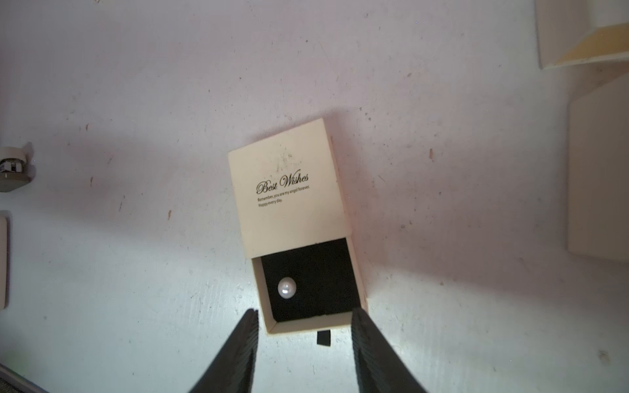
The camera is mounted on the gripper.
**what's the x/y/z offset of the pale round pearl earring from the fingertips in cm? camera axes: x right, y down, z forward**
-1.3, 1.2, 6.7

